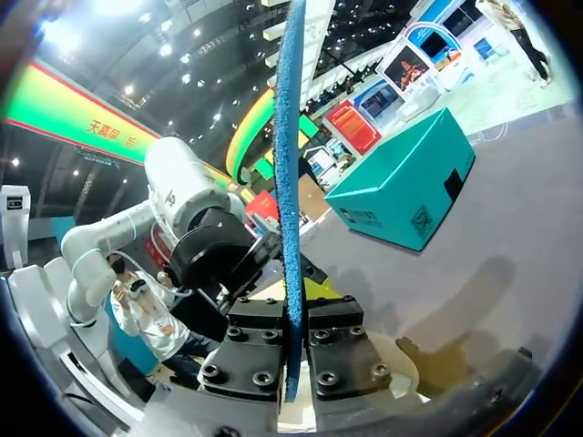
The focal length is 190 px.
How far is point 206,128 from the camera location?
20.895ft

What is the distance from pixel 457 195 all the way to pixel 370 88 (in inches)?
334.56

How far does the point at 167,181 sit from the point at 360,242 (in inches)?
18.54

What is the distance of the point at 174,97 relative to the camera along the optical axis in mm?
4356

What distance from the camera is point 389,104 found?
20.756 ft

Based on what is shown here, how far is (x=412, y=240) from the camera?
0.287 m

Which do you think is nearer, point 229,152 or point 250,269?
point 250,269

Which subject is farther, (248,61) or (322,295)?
(248,61)

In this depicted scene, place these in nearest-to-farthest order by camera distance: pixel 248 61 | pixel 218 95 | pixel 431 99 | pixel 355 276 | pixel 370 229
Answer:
pixel 355 276
pixel 370 229
pixel 431 99
pixel 248 61
pixel 218 95

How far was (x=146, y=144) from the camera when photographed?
446.2 cm

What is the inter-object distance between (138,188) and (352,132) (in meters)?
8.447

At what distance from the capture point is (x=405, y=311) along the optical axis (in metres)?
0.208

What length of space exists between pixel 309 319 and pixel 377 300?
0.262 metres

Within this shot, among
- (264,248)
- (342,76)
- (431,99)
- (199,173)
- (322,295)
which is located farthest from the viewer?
(342,76)

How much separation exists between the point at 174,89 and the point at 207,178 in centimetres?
632.3

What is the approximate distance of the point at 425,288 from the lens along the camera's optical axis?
0.697 ft

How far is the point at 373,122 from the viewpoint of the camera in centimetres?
678.8

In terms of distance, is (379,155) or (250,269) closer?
(250,269)

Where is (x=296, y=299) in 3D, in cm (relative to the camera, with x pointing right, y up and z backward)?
(0.0, -3.9, -7.8)

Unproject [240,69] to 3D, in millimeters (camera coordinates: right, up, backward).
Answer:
(-1885, 4751, -5113)

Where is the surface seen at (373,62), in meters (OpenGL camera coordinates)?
(3.789, 7.121, -6.767)

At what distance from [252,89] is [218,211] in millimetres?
7806

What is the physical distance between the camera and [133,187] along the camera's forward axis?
5.056 m
